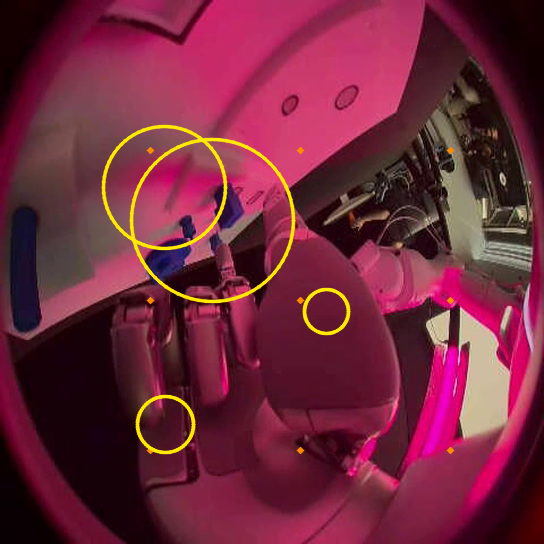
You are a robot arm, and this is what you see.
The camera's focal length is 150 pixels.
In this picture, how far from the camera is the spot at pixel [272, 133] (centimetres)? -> ~9.0 centimetres
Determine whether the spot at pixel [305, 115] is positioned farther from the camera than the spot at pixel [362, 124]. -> nope
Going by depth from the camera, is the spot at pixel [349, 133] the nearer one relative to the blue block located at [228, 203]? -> nope
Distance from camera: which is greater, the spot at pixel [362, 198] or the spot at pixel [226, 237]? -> the spot at pixel [362, 198]
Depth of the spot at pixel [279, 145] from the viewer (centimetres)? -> ~10.7 centimetres
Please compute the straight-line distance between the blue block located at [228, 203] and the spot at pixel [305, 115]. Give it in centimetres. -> ~7.8 centimetres
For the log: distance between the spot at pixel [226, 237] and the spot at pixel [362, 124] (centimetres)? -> ~24.5 centimetres
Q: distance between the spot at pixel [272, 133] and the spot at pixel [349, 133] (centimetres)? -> ~11.1 centimetres
